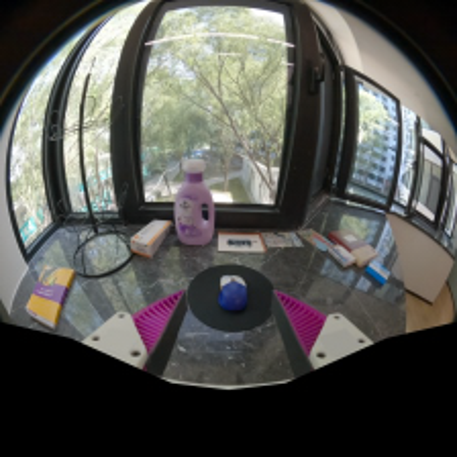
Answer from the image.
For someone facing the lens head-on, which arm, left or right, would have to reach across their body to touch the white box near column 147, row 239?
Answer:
left
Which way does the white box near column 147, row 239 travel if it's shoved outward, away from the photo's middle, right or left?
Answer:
left
